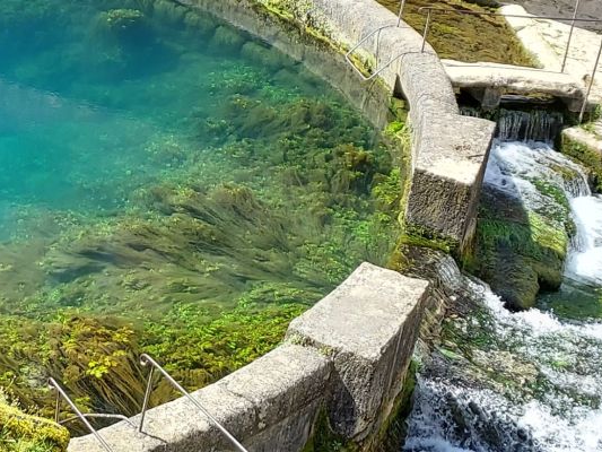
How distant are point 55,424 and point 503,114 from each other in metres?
6.40

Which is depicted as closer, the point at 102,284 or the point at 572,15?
the point at 102,284

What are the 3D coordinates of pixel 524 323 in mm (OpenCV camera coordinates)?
(1358, 609, 8855)

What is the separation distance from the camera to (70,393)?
256 inches

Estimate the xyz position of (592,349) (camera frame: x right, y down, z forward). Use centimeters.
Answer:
(175, 76, 883)

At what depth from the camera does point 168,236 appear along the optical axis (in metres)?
8.62

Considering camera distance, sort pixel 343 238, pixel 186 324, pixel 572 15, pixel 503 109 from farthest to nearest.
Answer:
1. pixel 572 15
2. pixel 503 109
3. pixel 343 238
4. pixel 186 324

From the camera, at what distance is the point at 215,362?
7.16 meters

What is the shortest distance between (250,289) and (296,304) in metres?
0.30

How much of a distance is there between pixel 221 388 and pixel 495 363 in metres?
2.73

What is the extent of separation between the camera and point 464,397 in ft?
25.7

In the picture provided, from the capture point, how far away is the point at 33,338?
7057 millimetres

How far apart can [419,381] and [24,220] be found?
112 inches

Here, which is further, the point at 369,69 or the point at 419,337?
the point at 369,69

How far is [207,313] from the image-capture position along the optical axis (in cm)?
773

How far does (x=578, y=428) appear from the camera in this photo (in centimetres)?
805

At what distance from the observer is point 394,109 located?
11.0 meters

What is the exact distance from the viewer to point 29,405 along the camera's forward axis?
6222 millimetres

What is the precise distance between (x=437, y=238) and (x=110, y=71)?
4.37 m

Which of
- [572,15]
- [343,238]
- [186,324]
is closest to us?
[186,324]

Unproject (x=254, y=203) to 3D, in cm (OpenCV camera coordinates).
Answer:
(-32, -15, 926)

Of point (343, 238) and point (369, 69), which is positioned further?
point (369, 69)

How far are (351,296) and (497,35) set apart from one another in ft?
20.8
